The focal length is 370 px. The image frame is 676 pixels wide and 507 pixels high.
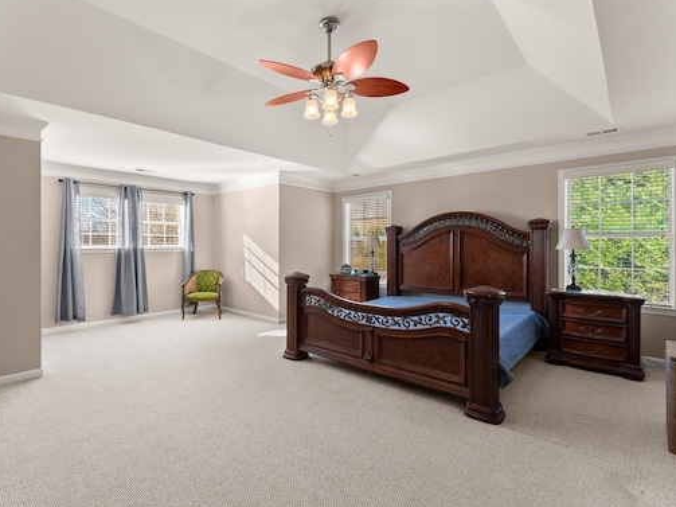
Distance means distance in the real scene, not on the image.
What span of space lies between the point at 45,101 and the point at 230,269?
418cm

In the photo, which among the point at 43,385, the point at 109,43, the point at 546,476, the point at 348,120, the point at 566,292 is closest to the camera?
the point at 546,476

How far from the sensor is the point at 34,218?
325 centimetres

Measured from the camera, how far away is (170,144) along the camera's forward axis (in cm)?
404

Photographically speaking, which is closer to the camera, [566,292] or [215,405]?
[215,405]

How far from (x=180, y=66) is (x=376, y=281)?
4.02 m

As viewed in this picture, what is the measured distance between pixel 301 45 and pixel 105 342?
4238mm

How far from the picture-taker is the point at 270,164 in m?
5.17

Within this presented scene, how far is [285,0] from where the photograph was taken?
2.41 meters

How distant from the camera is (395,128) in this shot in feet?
15.4

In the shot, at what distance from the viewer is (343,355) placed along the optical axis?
366 cm

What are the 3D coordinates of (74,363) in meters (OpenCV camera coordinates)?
(-2.81, 1.17, 3.69)

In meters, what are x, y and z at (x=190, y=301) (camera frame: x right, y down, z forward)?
(-2.53, 0.82, 6.06)

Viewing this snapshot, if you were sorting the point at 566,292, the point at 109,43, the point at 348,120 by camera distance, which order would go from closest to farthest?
the point at 109,43
the point at 566,292
the point at 348,120

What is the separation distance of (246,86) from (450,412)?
3446 mm

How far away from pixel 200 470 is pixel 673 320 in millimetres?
4624

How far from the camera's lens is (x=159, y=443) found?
2278mm

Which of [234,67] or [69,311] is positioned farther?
[69,311]

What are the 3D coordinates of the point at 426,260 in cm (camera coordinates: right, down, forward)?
(124, 9, 538)

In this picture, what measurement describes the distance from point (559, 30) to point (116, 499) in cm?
371

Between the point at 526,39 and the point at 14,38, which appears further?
the point at 526,39

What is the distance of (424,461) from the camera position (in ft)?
7.25

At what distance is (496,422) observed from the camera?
2700 millimetres
